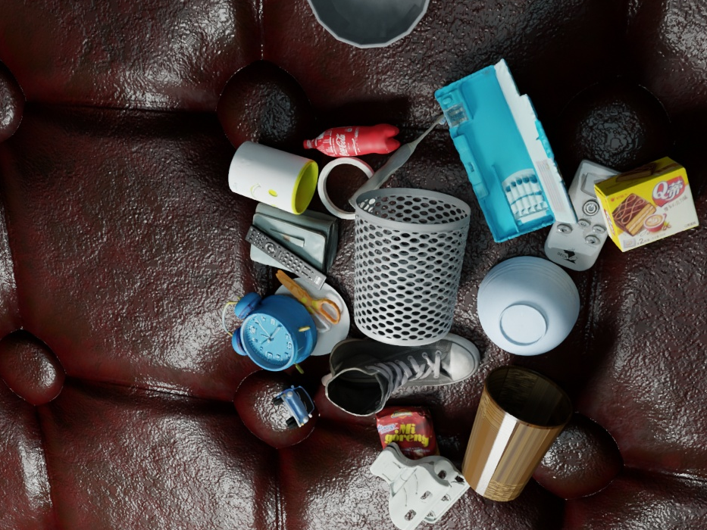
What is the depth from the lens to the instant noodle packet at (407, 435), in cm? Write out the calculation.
Edges: (378, 432), (435, 432)
Actual size across the view ≈ 9.3 cm
Size in the image = 435 - 378 = 57 px
Focal length ≈ 700 px
Depth = focal length * actual size / size in the image = 700 * 9.3 / 57 = 114.2 cm
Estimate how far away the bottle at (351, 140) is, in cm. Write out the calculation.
Edges: (304, 147), (398, 141)
Actual size across the view ≈ 13.5 cm
Size in the image = sqrt((398 - 304)^2 + (147 - 141)^2) = 94 px
Depth = focal length * actual size / size in the image = 700 * 13.5 / 94 = 100.5 cm
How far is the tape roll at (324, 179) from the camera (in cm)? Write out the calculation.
Edges: (356, 157), (332, 214)
Actual size across the view ≈ 9.3 cm
Size in the image = sqrt((356 - 332)^2 + (214 - 157)^2) = 62 px
Depth = focal length * actual size / size in the image = 700 * 9.3 / 62 = 105.0 cm
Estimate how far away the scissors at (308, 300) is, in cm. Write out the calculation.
Edges: (280, 269), (335, 324)
Actual size across the view ≈ 12.3 cm
Size in the image = sqrt((335 - 280)^2 + (324 - 269)^2) = 78 px
Depth = focal length * actual size / size in the image = 700 * 12.3 / 78 = 110.4 cm
